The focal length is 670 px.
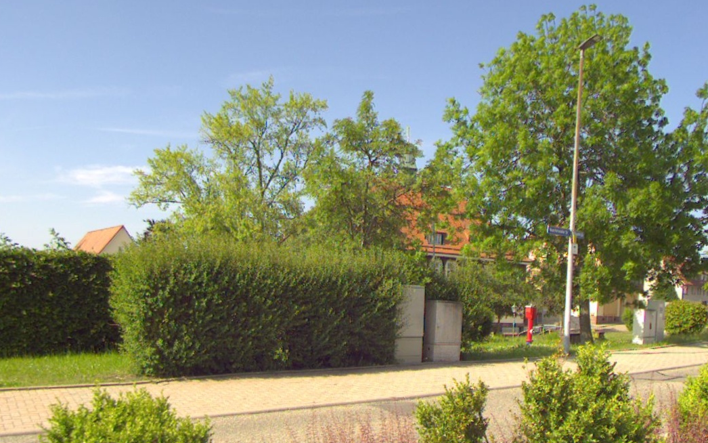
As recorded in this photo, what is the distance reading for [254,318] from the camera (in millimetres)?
10845

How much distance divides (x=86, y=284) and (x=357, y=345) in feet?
19.1

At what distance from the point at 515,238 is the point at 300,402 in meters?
15.3

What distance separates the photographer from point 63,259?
44.3 feet

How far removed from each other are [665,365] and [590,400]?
1308 centimetres

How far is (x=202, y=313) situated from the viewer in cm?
1028

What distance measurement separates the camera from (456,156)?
23.1 metres

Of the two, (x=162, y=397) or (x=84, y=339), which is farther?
(x=84, y=339)

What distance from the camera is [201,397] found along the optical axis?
8697 millimetres

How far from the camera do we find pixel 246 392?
935 cm

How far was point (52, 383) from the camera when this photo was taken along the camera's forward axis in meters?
9.01

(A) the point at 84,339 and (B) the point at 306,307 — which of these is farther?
(A) the point at 84,339

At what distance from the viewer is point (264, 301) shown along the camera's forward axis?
10.8 metres

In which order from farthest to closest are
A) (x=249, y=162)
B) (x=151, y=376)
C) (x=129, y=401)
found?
(x=249, y=162) → (x=151, y=376) → (x=129, y=401)

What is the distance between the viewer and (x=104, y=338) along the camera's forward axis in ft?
48.8

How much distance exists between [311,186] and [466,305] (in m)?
4.03

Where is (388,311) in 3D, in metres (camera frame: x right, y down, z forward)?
(0.63, 1.67, 12.69)

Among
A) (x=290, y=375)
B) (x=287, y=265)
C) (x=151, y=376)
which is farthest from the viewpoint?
(x=287, y=265)

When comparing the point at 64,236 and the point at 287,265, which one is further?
the point at 64,236

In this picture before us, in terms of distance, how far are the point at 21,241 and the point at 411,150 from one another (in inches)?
334

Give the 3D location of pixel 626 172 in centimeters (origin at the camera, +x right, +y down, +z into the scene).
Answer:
(909, -154, 2311)

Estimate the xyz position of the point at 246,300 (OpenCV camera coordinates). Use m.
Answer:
(-1.76, 1.25, 10.78)

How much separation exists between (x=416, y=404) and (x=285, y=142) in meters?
33.5
